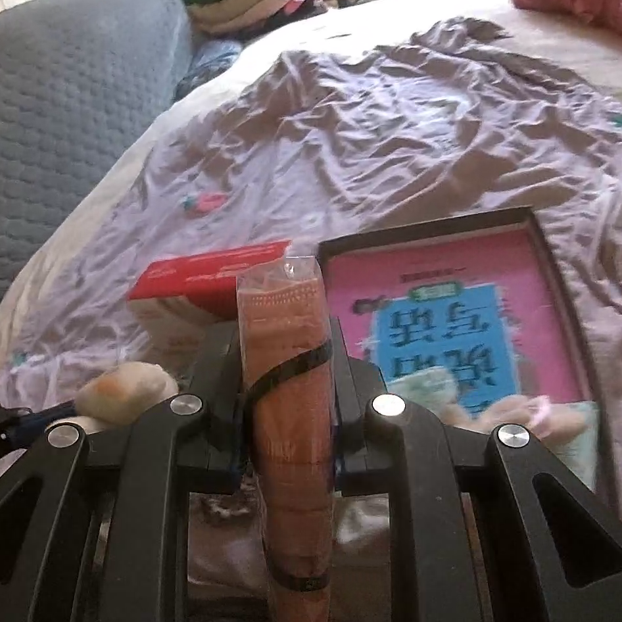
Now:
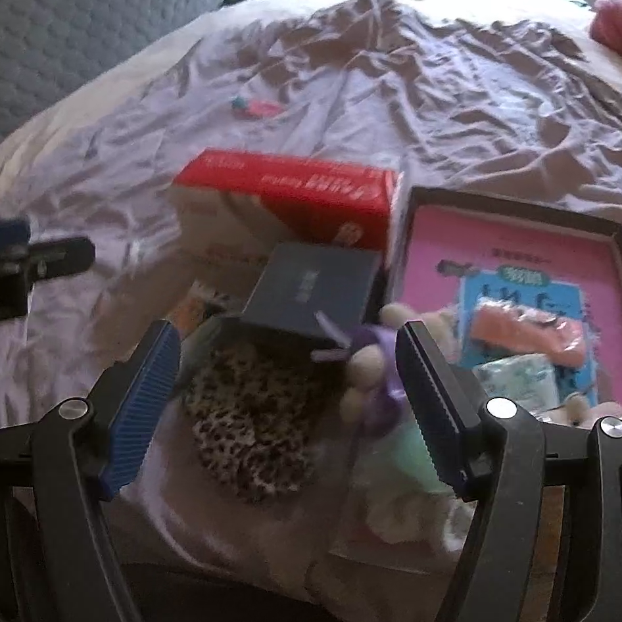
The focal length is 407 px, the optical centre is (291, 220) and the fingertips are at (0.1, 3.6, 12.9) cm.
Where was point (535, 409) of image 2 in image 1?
[433, 408]
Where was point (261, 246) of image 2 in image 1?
[201, 331]
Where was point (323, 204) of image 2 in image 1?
[231, 287]
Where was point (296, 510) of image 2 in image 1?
[253, 529]
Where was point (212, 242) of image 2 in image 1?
[170, 337]
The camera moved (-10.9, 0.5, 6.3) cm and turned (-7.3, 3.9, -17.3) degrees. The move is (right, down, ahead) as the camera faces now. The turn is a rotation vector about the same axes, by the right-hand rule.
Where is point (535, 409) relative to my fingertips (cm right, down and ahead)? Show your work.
Same point in image 1: (433, 408)
Lens distortion: too large to triangulate
Depth by eye ≈ 19.9 cm
Right of the camera ≈ 15.1 cm
Down from the camera ≈ 11.7 cm
Offset = (right, down, depth) - fingertips = (15.1, 11.7, 19.9) - (0.1, 3.6, 12.9) = (15.0, 8.1, 7.0) cm
If I closed now, would that point be between the fingertips? no
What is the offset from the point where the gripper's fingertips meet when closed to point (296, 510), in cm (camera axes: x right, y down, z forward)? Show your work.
Same point in image 1: (253, 529)
Lens distortion: too large to triangulate
Depth by eye ≈ 19.4 cm
Right of the camera ≈ 0.3 cm
Down from the camera ≈ 16.9 cm
Offset = (right, down, depth) - fingertips = (0.3, 16.9, 19.4) - (0.1, 3.6, 12.9) = (0.2, 13.3, 6.5) cm
If I closed now, would that point be between the fingertips? no
